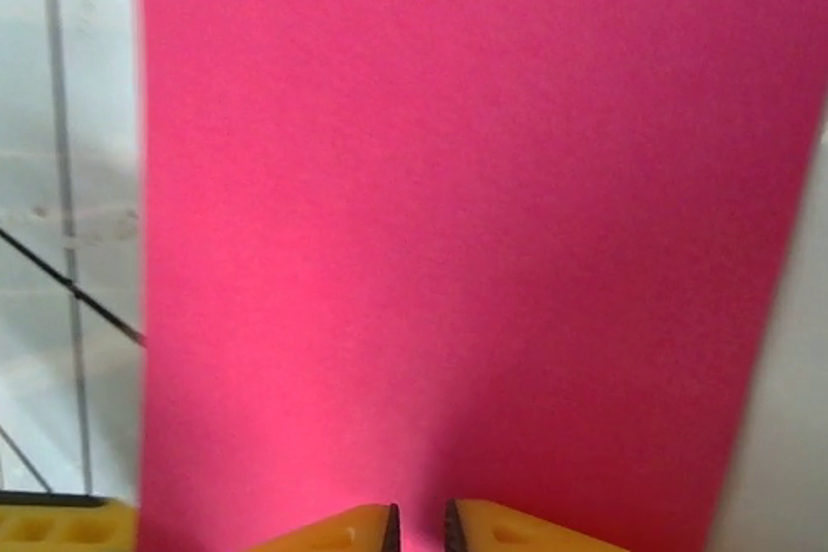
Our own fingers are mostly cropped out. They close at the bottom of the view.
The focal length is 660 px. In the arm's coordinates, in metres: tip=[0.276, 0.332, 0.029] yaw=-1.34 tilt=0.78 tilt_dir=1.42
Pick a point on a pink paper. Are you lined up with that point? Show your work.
Pink paper: pixel (482, 132)
Going straight down, the gripper lands at: (458, 513)
Gap right in the image ≈ 0.005 m
Gap up in the image ≈ 0.054 m
Image right, in the arm's axes = (cos(yaw), sin(yaw)) = (cos(-1.34), sin(-1.34)) = (0.229, -0.973)
Image up, in the arm's axes = (-sin(yaw), cos(yaw)) = (0.973, 0.229)
Move = gap right · image right + gap up · image up = 0.005 · (0.229, -0.973) + 0.054 · (0.973, 0.229) = (0.054, 0.008) m
Target = tip + move = (0.276, 0.332) + (0.054, 0.008) = (0.330, 0.340) m
Distance to move = √(0.054² + 0.008²) = 0.055 m
Lined up (within 0.02 m)? 0.055 ≥ 0.02, so no
